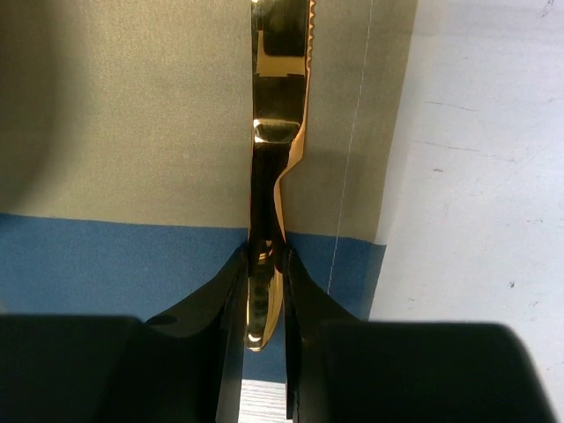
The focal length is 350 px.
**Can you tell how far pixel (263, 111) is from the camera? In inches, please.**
Its depth is about 5 inches.

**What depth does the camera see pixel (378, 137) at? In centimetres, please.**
The camera is 12 centimetres from pixel (378, 137).

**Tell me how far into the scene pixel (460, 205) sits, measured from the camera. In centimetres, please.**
Maybe 13 centimetres.

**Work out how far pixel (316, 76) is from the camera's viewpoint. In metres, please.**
Somewhere near 0.11 metres.

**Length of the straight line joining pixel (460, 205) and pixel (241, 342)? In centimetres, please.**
Approximately 10 centimetres.

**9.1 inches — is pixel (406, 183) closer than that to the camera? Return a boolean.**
True

